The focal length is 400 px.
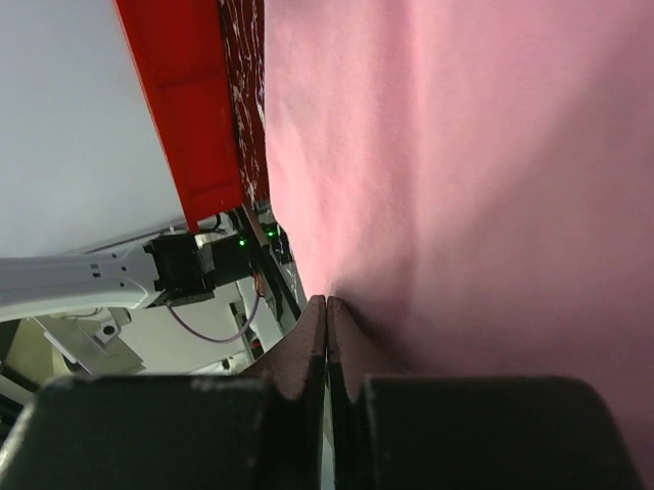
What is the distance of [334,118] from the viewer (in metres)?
0.139

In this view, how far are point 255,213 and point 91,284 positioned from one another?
191mm

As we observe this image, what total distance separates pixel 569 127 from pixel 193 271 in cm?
48.3

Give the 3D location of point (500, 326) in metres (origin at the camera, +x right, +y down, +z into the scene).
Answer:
(0.040, 0.018, 0.094)

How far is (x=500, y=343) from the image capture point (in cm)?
9.6

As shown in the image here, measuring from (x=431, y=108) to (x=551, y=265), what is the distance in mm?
46

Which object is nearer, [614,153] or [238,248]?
[614,153]

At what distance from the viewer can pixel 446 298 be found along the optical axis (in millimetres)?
108

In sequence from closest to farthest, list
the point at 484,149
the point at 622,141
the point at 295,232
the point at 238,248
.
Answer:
1. the point at 622,141
2. the point at 484,149
3. the point at 295,232
4. the point at 238,248

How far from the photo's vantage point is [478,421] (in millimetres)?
32

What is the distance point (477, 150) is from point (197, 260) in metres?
0.471

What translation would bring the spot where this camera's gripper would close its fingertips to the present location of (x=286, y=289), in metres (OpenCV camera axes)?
(-0.051, 0.028, 0.325)

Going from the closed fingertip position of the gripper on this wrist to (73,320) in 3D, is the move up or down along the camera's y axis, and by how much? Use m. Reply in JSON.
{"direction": "down", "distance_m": 0.144}

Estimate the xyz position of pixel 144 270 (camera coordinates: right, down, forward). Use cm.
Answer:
(-21.5, 2.4, 45.9)

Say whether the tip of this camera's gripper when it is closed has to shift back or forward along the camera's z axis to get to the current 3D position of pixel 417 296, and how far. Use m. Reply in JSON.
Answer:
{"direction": "back", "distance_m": 0.031}

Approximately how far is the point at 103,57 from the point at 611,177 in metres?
0.696

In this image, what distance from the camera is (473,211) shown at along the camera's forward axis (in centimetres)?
9.3

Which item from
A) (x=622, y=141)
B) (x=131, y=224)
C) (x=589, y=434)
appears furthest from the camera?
(x=131, y=224)

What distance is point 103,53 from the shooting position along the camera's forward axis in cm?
57.8

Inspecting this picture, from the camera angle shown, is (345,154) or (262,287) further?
(262,287)

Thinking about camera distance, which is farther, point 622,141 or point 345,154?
point 345,154

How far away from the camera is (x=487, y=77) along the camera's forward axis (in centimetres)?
8.1

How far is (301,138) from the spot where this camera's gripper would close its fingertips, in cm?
6.6

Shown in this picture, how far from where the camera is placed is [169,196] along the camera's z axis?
0.838 metres

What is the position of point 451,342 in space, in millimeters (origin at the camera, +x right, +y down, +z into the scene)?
(33, 26, 111)

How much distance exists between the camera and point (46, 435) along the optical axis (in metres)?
0.031

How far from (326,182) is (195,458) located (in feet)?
0.434
